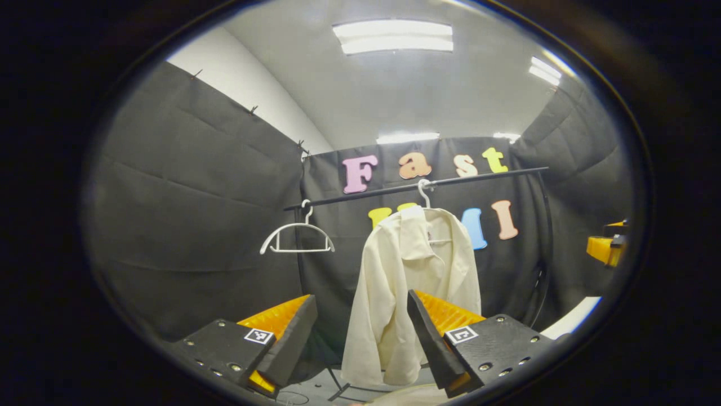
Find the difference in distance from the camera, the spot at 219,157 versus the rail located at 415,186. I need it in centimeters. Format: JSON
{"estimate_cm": 21}
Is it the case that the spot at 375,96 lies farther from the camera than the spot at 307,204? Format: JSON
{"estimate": true}
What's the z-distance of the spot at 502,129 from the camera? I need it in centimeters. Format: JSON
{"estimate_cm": 227}
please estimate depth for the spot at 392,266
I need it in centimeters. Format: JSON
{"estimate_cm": 38}
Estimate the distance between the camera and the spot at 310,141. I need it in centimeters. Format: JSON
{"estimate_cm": 221}
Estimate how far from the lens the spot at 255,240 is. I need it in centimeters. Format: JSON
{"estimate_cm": 88}
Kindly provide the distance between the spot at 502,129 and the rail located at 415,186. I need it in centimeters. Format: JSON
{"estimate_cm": 337}
